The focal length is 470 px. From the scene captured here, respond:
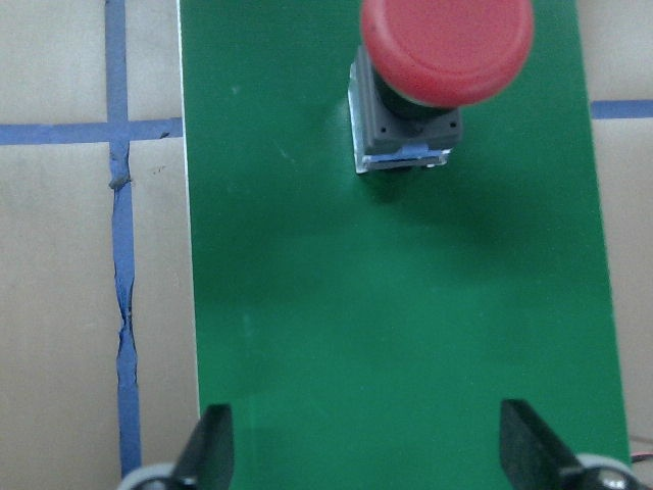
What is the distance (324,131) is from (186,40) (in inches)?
2.34

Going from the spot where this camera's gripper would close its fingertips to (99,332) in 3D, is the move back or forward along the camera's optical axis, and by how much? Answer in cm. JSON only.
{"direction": "forward", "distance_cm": 7.1}

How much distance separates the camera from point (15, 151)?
0.235 m

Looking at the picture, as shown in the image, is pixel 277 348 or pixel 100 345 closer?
pixel 277 348

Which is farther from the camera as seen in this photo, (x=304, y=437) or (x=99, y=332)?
(x=99, y=332)

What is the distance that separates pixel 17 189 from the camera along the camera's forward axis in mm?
234

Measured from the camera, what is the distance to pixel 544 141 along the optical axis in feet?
0.573

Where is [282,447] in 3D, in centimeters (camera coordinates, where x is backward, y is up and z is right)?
(-16.2, -6.9, -1.6)

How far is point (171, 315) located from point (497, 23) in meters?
0.190

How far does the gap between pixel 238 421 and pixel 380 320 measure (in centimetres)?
6.0

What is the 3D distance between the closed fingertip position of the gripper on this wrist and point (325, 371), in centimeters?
1.9

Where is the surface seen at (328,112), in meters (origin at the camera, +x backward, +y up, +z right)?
(-0.172, 0.048, 0.000)

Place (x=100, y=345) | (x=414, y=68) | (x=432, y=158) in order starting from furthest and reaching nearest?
(x=100, y=345) > (x=432, y=158) > (x=414, y=68)

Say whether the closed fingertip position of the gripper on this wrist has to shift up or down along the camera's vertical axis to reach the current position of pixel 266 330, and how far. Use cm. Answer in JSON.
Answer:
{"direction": "up", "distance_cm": 2.8}

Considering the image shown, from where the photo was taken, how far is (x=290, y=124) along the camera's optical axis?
17.1cm

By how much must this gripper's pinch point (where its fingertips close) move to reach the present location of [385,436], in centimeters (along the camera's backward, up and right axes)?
(-0.5, -0.9, 0.8)

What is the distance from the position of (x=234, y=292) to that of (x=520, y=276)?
102 millimetres

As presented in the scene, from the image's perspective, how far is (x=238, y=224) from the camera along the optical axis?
16.6 cm

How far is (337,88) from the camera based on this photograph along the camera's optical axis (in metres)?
0.173

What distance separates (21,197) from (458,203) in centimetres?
20.8

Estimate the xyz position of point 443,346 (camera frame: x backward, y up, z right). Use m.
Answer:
(-0.168, -0.036, 0.041)

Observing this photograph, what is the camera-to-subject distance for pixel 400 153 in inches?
6.11

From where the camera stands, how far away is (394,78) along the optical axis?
11.5cm

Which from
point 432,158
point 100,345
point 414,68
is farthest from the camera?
point 100,345

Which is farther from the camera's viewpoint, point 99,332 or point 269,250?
point 99,332

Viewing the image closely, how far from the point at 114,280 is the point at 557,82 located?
0.700 feet

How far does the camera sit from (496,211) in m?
0.172
